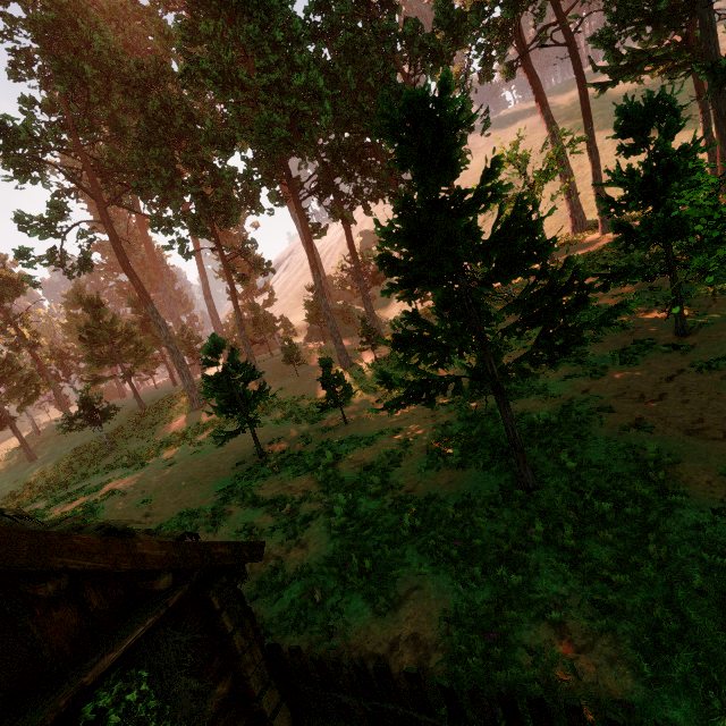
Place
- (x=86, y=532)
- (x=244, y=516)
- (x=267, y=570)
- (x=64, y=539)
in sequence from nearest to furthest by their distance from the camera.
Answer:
(x=64, y=539), (x=86, y=532), (x=267, y=570), (x=244, y=516)

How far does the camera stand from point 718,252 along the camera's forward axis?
6.70m

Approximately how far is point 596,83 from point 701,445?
988 inches

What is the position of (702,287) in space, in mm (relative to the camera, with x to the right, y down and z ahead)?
(15384, -3416, 16438)

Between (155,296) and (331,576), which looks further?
(155,296)

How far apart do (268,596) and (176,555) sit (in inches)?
207

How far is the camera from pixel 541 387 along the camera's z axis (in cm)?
1335

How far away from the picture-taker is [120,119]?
90.2 ft

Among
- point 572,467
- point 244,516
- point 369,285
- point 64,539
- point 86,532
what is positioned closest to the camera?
point 64,539

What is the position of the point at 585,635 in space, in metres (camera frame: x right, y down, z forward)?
(3.38, 4.13, 5.50)

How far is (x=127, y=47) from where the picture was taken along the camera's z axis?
1436 inches

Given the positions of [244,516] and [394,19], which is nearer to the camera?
[244,516]

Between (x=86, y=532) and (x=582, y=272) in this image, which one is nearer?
(x=86, y=532)

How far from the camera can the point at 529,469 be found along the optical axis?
8289mm

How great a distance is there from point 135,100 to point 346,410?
26.6m

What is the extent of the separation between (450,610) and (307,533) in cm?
476

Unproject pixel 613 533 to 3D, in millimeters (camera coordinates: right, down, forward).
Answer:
(4541, 3099, 6590)

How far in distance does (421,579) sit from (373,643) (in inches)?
58.7

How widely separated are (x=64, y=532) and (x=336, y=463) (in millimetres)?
10662

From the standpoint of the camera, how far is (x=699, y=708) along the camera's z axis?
4352 millimetres

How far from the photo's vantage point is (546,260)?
6871mm

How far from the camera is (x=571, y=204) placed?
31312 mm

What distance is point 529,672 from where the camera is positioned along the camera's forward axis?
5.41 meters
